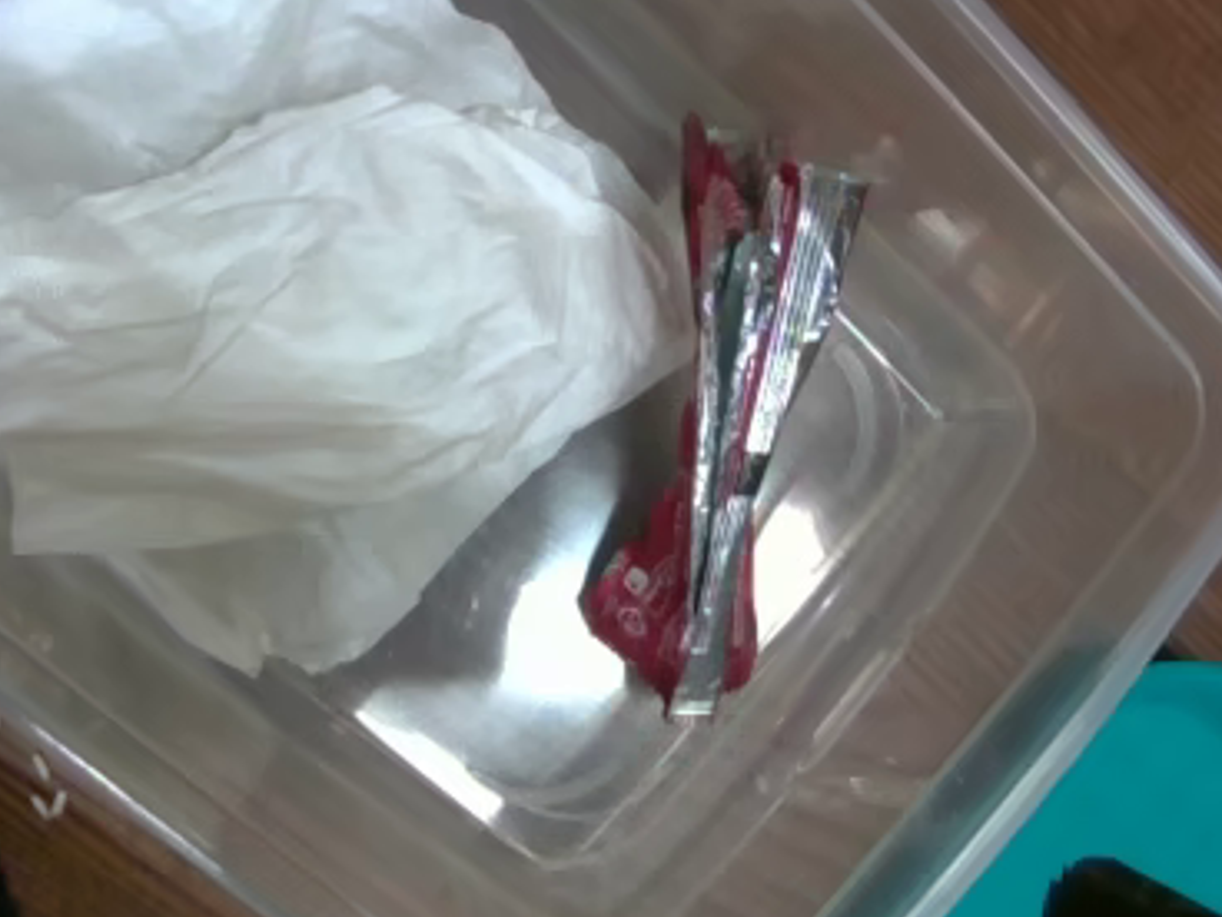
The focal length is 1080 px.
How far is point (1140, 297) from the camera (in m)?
0.193
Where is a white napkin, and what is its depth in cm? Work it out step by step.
Position in the image: (300, 280)
Edge pixels: (7, 462), (496, 31)
Size in the image = √((496 − 7)² + (462 − 31)²) = 652 px
Actual size ≈ 14.1 cm
Depth = focal length × actual size ÷ size in the image = 1080 × 14.1 ÷ 652 = 23.4 cm
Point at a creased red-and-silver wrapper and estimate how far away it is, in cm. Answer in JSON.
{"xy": [772, 204], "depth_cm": 19.7}
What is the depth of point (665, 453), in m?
0.274
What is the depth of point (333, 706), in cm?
26.5
